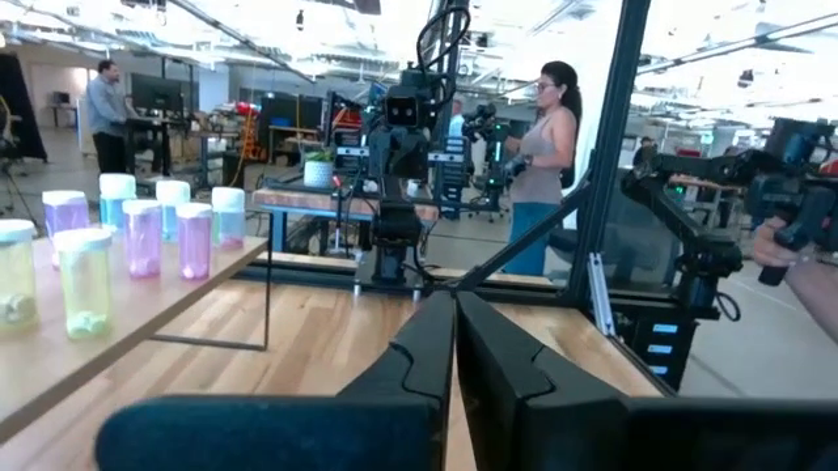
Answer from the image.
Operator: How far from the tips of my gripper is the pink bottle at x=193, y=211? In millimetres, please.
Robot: Roughly 302 mm.
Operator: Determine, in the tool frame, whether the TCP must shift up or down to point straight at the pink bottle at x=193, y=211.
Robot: In the tool frame, pointing straight at the pink bottle at x=193, y=211 requires the gripper to move down.
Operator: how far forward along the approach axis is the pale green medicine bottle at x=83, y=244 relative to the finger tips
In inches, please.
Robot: Approx. 5.0 in.
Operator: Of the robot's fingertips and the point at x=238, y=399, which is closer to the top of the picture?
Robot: The robot's fingertips are closer to the top edge than the point at x=238, y=399.
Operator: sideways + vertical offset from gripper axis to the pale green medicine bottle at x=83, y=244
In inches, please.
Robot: It's 8.0 in to the left and 1.1 in down in the gripper's frame.
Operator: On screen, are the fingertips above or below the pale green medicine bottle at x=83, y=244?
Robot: In the picture, the fingertips are below the pale green medicine bottle at x=83, y=244.
